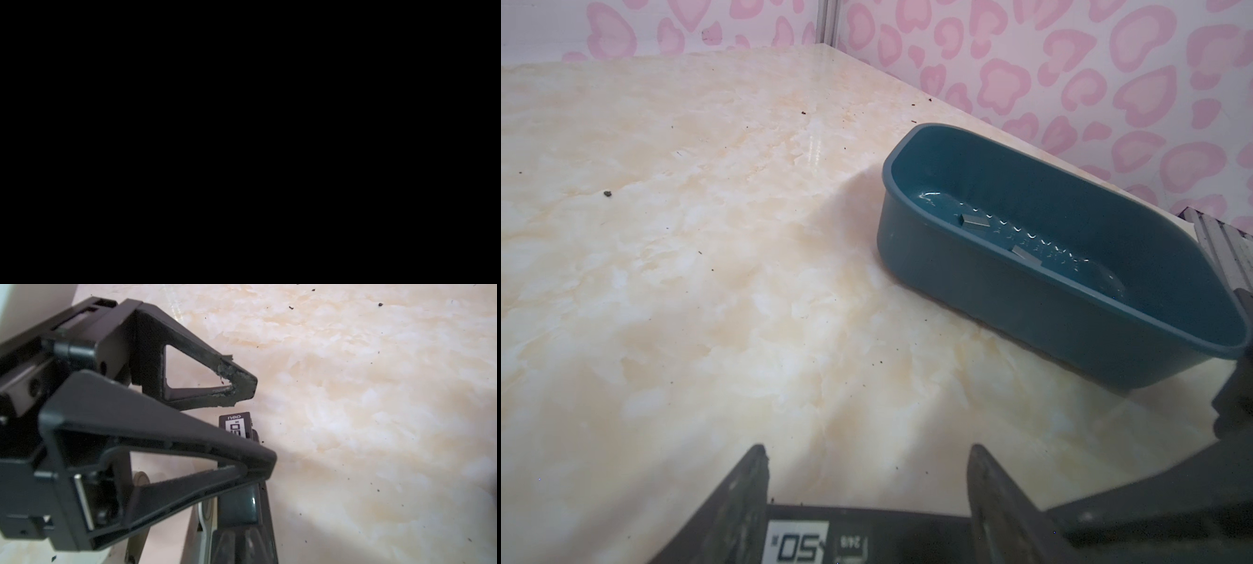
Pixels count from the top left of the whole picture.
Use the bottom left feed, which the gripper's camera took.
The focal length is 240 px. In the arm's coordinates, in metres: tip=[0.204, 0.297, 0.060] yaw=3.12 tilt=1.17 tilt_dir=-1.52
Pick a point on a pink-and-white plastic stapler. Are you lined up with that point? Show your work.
Pink-and-white plastic stapler: at (159, 562)
Where the gripper would land if lowered straight down: (236, 543)
Gap right in the image ≈ -0.042 m
Gap up in the image ≈ -0.002 m
Image right, in the arm's axes = (cos(yaw), sin(yaw)) = (cos(3.12), sin(3.12)) = (-1.000, 0.022)
Image up, in the arm's axes = (-sin(yaw), cos(yaw)) = (-0.022, -1.000)
Move = gap right · image right + gap up · image up = -0.042 · (-1.000, 0.022) + (-0.002) · (-0.022, -1.000) = (0.042, 0.001) m
New position = tip + move = (0.204, 0.297) + (0.042, 0.001) = (0.246, 0.298) m
Length of the move = √(0.042² + 0.001²) = 0.042 m
Lined up (within 0.02 m)? 0.042 ≥ 0.02, so no
